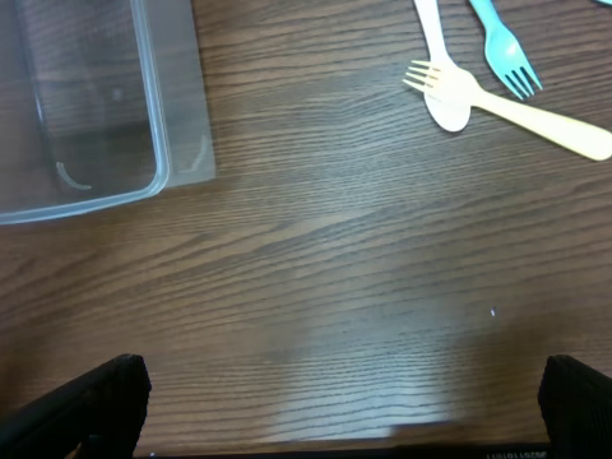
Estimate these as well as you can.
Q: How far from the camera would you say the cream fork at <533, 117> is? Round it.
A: 11 in
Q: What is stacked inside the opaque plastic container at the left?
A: It's see-through, and looks empty.
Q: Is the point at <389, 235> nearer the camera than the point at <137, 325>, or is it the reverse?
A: the point at <389, 235>
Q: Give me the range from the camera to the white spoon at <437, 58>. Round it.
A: 12 in
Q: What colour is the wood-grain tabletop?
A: The tabletop is brown.
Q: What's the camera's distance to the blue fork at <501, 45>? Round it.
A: 11 in
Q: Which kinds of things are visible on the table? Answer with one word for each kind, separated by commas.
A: container, fork, spoon
